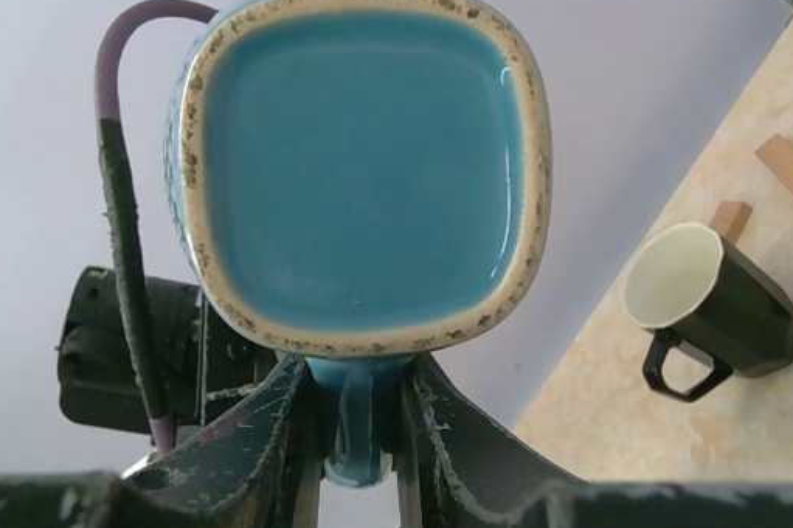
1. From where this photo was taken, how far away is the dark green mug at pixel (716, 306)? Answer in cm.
43.7
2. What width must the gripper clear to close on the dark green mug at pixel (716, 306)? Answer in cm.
9.5
